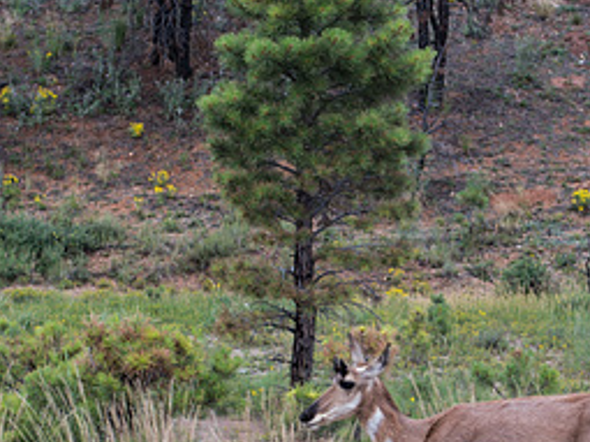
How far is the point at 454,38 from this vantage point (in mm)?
33519

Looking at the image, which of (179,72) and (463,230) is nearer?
(463,230)

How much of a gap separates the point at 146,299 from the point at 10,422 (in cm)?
921

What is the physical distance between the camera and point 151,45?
3197 cm

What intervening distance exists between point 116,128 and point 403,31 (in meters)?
18.3

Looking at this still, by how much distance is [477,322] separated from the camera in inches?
652

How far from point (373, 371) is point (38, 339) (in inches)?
244

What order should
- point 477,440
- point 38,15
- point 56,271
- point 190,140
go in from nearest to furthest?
1. point 477,440
2. point 56,271
3. point 190,140
4. point 38,15

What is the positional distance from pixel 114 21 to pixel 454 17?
8.58 m

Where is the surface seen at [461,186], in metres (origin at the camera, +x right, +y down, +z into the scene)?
(3.32, -0.70, 26.15)

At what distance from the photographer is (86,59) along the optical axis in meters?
32.2

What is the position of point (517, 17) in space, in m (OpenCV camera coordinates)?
(5.79, -5.30, 34.20)

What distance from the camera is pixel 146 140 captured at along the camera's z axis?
94.8 ft

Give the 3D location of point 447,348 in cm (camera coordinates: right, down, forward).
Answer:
(178, 148, 1521)

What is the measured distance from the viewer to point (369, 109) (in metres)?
11.9

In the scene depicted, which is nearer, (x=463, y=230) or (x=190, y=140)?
(x=463, y=230)

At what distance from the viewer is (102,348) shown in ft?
36.8

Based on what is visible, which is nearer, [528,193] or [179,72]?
[528,193]

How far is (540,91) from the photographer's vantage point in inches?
1204

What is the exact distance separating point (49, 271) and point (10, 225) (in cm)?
187

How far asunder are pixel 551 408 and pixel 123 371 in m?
5.36

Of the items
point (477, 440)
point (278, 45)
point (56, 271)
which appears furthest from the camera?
point (56, 271)

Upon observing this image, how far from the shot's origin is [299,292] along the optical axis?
11.9m
